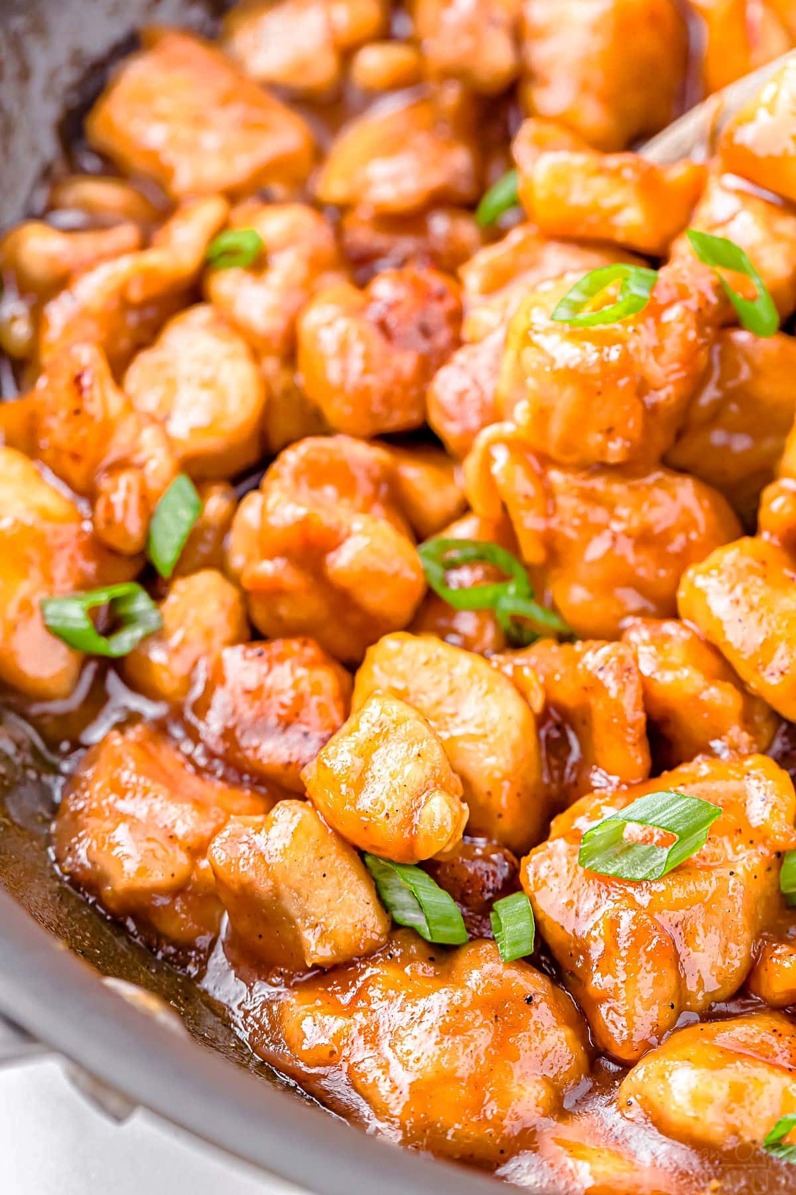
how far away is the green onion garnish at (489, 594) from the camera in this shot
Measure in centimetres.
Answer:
27.1 cm
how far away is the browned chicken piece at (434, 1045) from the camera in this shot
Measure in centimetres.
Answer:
22.7 cm
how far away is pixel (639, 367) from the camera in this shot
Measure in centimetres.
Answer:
25.4 cm
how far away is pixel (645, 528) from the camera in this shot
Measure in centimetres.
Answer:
26.1 cm
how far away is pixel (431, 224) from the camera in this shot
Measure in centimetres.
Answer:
31.0 cm
